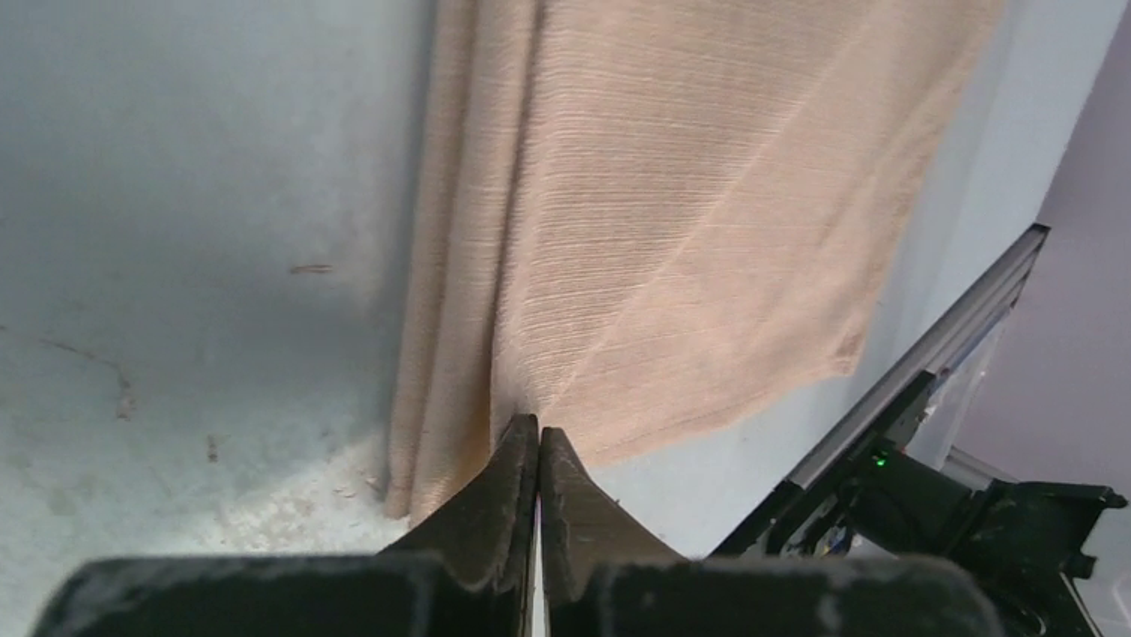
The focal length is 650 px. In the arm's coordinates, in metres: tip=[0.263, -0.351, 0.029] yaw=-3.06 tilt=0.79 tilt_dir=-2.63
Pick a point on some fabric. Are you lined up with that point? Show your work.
Fabric: at (680, 143)
Where the gripper would land if lowered vertically: (492, 406)
Gap right in the image ~ 0.057 m
Gap up in the image ~ 0.056 m
Image right, in the arm's axes = (cos(yaw), sin(yaw)) = (cos(-3.06), sin(-3.06)) = (-0.997, -0.082)
Image up, in the arm's axes = (-sin(yaw), cos(yaw)) = (0.082, -0.997)
Move = gap right * image right + gap up * image up = 0.057 * (-0.997, -0.082) + 0.056 * (0.082, -0.997) = (-0.052, -0.061) m
New position = tip + move = (0.263, -0.351) + (-0.052, -0.061) = (0.211, -0.412) m
Length of the move = sqrt((-0.052)**2 + (-0.061)**2) = 0.080 m
Lined up (within 0.02 m)? 0.080 >= 0.02, so no
